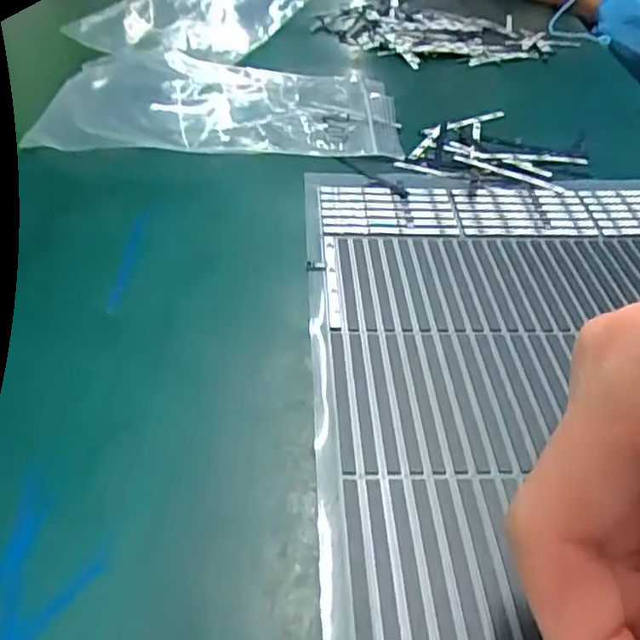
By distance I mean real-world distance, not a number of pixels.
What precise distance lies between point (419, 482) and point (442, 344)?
0.206 ft

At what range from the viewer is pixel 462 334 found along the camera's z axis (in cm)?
23.4

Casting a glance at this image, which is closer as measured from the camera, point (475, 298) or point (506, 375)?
point (506, 375)

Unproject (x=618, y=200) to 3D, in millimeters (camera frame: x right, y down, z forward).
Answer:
(143, -57, 308)

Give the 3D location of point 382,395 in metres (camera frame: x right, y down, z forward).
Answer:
(0.020, 0.025, 0.211)

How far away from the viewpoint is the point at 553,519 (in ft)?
0.43

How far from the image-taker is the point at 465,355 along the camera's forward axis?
0.23 metres

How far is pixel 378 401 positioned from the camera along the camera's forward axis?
209mm

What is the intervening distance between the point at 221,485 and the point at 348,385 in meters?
0.05

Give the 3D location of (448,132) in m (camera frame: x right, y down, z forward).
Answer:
(0.074, -0.108, 0.371)

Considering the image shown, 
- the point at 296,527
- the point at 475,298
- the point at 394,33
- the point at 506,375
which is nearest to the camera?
the point at 296,527

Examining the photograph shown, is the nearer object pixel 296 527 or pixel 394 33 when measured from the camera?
pixel 296 527

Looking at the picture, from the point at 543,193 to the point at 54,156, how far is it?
24.0cm

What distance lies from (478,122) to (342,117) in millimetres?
81

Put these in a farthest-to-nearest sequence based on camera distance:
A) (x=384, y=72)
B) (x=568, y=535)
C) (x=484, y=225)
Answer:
(x=384, y=72)
(x=484, y=225)
(x=568, y=535)

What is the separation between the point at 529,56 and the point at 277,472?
1.386 ft

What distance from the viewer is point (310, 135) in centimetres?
34.9

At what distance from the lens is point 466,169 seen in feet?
1.09

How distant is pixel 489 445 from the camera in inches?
7.69

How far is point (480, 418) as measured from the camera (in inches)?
8.07

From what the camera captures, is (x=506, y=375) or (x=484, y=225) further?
(x=484, y=225)

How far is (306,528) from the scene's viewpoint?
0.566 ft

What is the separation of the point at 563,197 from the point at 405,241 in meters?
0.09
